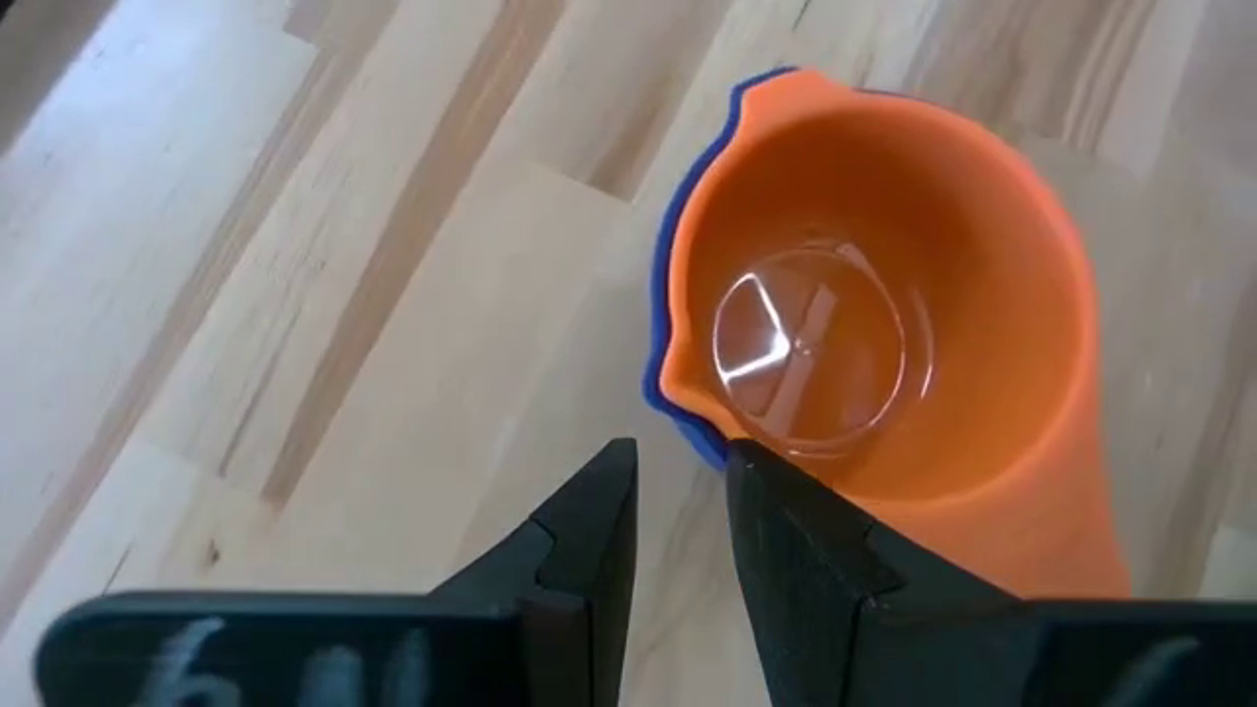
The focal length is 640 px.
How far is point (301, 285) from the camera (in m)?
0.170
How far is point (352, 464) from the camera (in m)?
0.162
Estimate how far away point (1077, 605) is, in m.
0.036
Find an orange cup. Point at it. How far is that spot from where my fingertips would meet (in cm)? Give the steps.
Where the fingertips would meet: at (692, 470), depth ≈ 11.0 cm
Orange cup: at (878, 297), depth ≈ 15.6 cm
Ahead = object depth − fingertip depth = 15.6 − 11.0 = 4.6 cm
Right of the fingertips ≈ 5.0 cm
Down from the fingertips ≈ -3.4 cm
Distance = √(ahead² + right² + down²) = √(4.6² + 5.0² + (-3.4)²) = 7.6 cm
